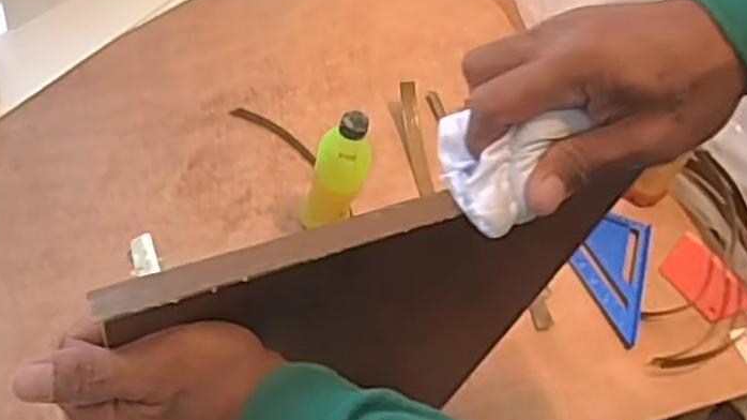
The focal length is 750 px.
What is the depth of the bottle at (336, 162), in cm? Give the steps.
Edge pixels: (354, 110), (327, 225)
True span ≈ 13.9 cm
Apparent span = √((354 - 327)² + (225 - 110)²) = 118 px
Distance from the camera = focal length × true span / apparent span = 750 × 13.9 / 118 = 88.3 cm
